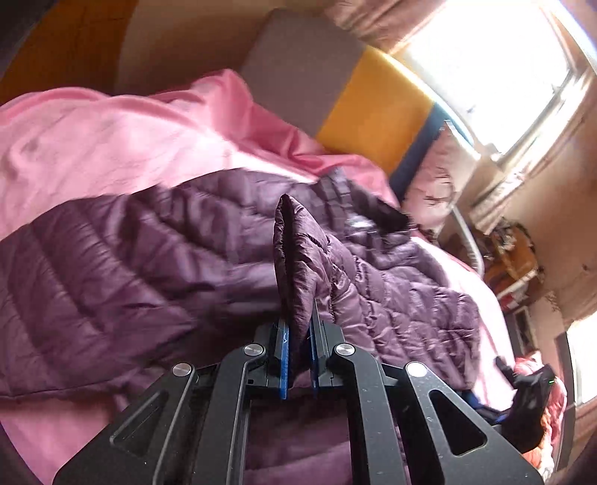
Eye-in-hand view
Operator: What's the depth to pixel x=399, y=398?
Robot: 6.1 centimeters
Operator: What's the depth to pixel x=226, y=150?
Robot: 29.3 centimeters
Operator: What's the depth to pixel x=437, y=287?
Robot: 29.2 centimeters
Operator: What's the depth to pixel x=141, y=232?
Robot: 14.2 centimeters
Operator: What's the depth to pixel x=179, y=191?
Robot: 18.1 centimeters
Operator: What's the depth to pixel x=483, y=241?
Robot: 152.7 centimeters
